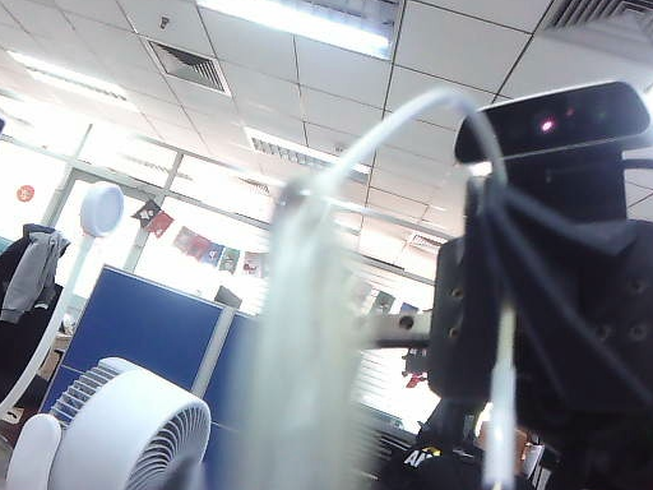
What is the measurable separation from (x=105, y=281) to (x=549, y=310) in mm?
2516

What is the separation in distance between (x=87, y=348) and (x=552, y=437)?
95.83 inches

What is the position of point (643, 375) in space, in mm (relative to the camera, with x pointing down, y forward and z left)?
(37, 170, -91)

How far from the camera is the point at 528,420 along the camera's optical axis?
0.209m

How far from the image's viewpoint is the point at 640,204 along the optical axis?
3978 millimetres

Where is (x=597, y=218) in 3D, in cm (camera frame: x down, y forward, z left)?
(-1.0, 22.3, -10.2)

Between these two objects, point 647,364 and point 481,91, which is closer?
point 647,364

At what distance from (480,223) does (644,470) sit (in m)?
0.155

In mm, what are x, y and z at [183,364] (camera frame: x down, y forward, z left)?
(490, 2370, 589)

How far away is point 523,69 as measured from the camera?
8.568 ft

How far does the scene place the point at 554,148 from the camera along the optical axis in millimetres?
230

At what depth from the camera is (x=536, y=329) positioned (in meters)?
0.170

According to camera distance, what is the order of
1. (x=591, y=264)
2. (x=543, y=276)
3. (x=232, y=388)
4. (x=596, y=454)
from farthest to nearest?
(x=232, y=388), (x=596, y=454), (x=591, y=264), (x=543, y=276)

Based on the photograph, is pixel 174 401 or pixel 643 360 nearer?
pixel 643 360

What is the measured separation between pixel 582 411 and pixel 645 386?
21mm

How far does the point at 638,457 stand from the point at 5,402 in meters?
0.566

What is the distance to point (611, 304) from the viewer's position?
0.594 feet

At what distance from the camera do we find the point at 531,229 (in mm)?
163

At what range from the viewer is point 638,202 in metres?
3.973

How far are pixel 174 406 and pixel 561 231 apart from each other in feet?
2.096

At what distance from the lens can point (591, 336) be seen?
166 millimetres

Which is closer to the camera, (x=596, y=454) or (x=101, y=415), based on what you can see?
(x=596, y=454)

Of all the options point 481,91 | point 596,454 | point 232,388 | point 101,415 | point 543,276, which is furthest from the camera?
point 481,91
